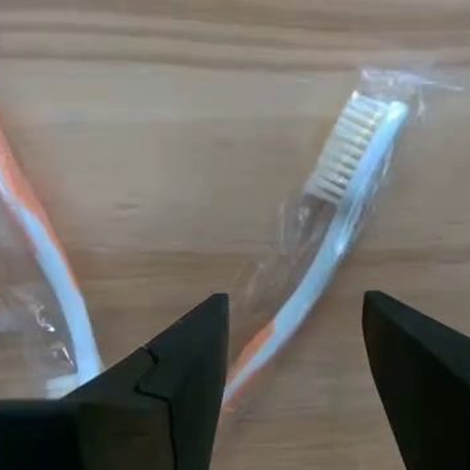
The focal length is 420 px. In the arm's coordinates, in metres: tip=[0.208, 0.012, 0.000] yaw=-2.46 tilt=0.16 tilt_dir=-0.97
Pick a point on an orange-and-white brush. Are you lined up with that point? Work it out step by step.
Orange-and-white brush: at (325, 248)
Spot straight below the gripper: (296, 288)
Offset right in the picture: about 0.009 m
Offset up in the picture: about 0.012 m
Picture right, in the arm's axes = (cos(yaw), sin(yaw)) = (cos(-2.46), sin(-2.46)) = (-0.777, -0.630)
Picture up, in the arm's axes = (-sin(yaw), cos(yaw)) = (0.630, -0.777)
Move = offset right * picture right + offset up * picture up = 0.009 * (-0.777, -0.630) + 0.012 * (0.630, -0.777) = (0.001, -0.015) m
Goal = tip + move = (0.208, 0.012) + (0.001, -0.015) = (0.209, -0.003) m
Length of the move = sqrt(0.001^2 + (-0.015)^2) = 0.015 m
Lined up (within 0.02 m)? 0.015 < 0.02, so yes
